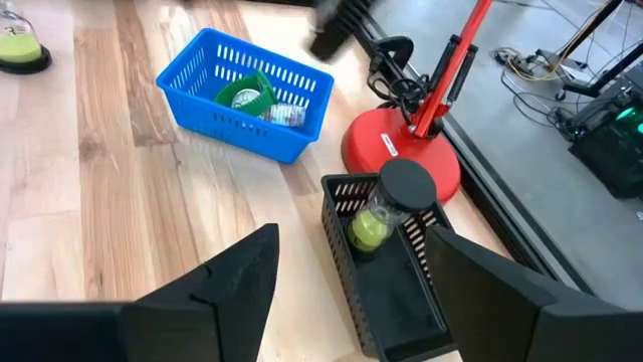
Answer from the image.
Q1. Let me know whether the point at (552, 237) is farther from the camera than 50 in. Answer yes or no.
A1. Yes.

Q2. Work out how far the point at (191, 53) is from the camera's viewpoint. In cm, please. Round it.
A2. 33 cm.

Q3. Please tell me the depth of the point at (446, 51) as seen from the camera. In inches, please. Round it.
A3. 14 in.

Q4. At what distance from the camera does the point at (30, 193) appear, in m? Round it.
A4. 0.25 m.

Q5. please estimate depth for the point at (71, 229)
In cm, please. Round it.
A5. 25 cm.

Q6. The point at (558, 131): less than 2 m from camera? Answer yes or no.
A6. No.

